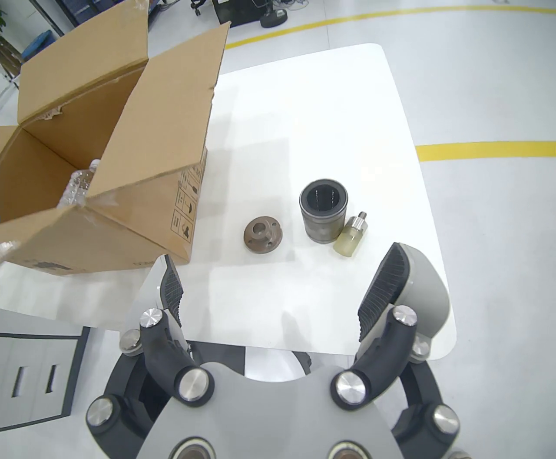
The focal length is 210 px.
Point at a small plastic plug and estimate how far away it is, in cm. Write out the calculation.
Pixel: (352, 234)
Opposite edges: (340, 254), (364, 212)
Size in the image = √((364 − 340)² + (254 − 212)²) = 48 px
Physical size ≈ 6.0 cm
Distance = focal length × physical size / size in the image = 210 × 6.0 / 48 = 26.2 cm
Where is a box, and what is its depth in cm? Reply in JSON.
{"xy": [166, 131], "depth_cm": 17.4}
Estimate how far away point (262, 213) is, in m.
0.314
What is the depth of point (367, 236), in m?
0.262
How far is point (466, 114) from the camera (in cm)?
101.0
